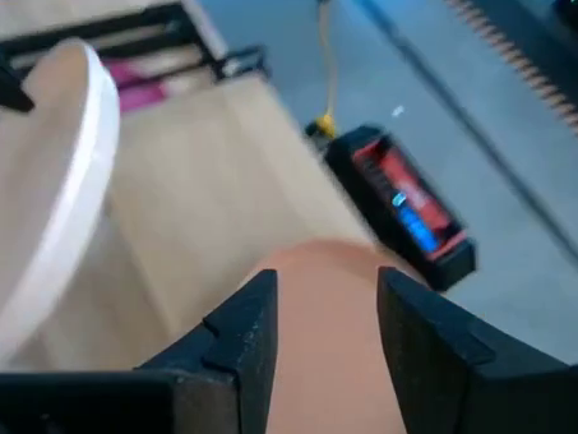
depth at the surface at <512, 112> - 195.3cm
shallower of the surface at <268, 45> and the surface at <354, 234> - the surface at <354, 234>
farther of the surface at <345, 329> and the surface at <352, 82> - the surface at <352, 82>
